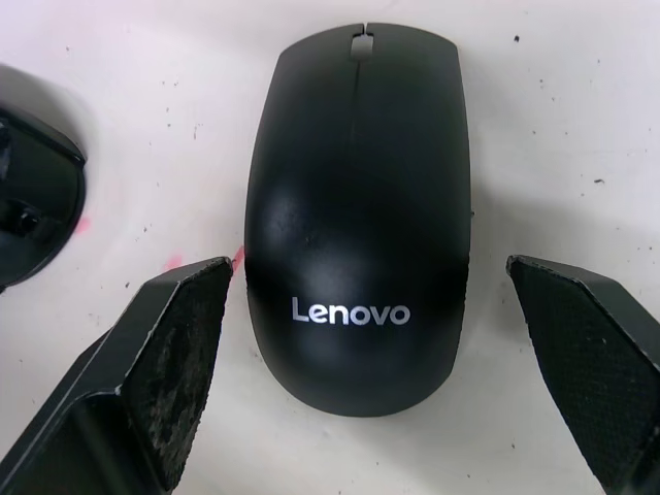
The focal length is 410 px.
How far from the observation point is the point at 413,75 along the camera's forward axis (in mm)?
109

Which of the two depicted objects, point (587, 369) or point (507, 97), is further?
point (507, 97)

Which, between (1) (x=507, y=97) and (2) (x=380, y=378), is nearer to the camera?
(2) (x=380, y=378)

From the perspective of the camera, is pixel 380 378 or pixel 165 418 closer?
pixel 165 418

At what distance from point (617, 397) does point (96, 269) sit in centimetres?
14.2

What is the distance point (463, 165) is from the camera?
4.10 inches

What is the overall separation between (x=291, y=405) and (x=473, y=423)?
0.048 m

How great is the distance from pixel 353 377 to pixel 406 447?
0.097 ft

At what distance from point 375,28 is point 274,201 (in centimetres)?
6.3

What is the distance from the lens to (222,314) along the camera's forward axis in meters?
0.098

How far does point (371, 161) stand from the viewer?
0.096 m

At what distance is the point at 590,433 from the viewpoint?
2.76 inches

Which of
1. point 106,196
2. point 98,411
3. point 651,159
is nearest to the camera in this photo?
point 98,411

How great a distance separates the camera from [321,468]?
0.106 m

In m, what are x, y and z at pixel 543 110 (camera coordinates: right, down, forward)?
(0.066, -0.040, 0.122)

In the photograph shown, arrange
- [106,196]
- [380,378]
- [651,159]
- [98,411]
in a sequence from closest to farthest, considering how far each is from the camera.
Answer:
1. [98,411]
2. [380,378]
3. [651,159]
4. [106,196]

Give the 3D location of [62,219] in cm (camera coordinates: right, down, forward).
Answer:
(-8.7, -0.8, 13.1)

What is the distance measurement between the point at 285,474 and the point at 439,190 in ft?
0.276

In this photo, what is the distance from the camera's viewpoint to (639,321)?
6.3cm

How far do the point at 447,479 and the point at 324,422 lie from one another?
1.33 inches

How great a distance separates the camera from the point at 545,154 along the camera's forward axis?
0.387 ft

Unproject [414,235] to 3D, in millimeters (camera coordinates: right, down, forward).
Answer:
(19, -2, 92)

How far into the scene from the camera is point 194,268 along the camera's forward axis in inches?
3.59
